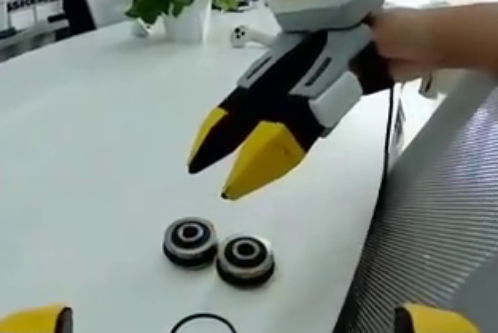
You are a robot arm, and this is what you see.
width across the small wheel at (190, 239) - 4.2 centimetres.
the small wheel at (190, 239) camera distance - 25.1 centimetres.
